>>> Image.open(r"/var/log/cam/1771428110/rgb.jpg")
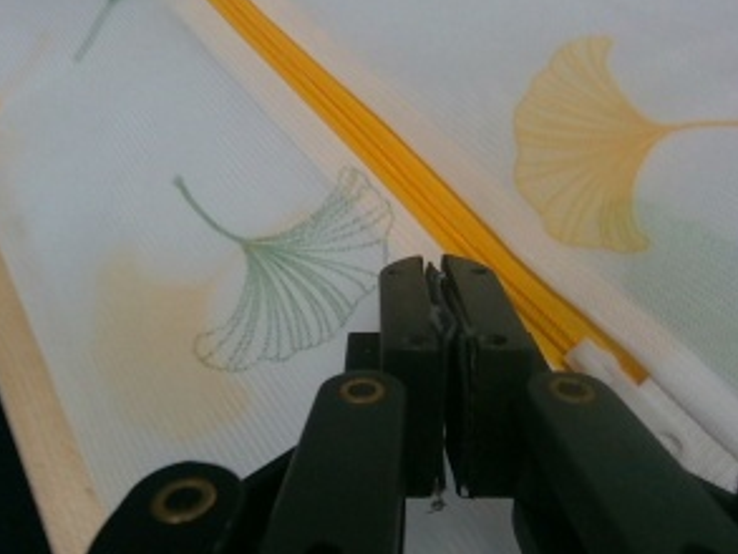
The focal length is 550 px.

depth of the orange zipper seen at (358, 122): 137 millimeters
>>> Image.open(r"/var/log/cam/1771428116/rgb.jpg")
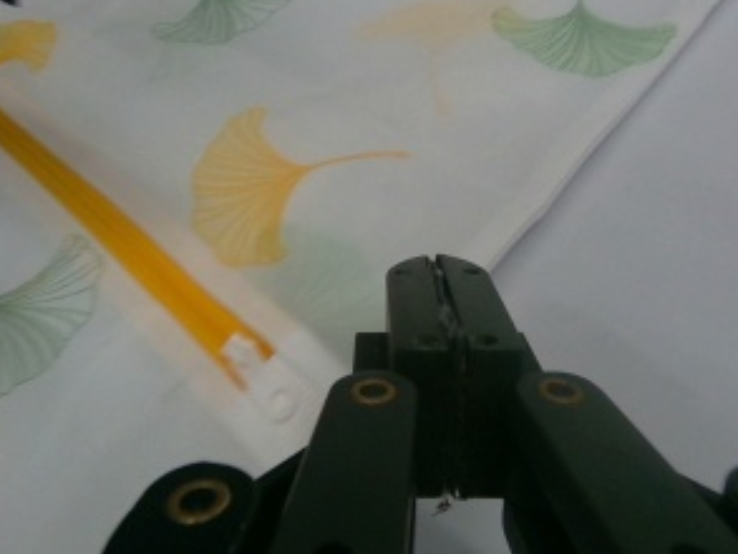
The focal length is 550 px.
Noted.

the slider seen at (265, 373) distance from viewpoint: 129 millimeters
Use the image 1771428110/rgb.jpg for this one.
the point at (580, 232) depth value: 113 millimeters
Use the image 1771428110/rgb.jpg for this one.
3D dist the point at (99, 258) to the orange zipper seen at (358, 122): 73 millimeters
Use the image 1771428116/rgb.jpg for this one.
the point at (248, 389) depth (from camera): 128 millimeters
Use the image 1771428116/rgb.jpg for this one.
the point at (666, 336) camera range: 120 millimeters
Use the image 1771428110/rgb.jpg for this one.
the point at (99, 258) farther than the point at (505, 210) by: 20 millimeters
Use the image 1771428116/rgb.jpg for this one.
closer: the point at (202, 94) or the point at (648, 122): the point at (648, 122)
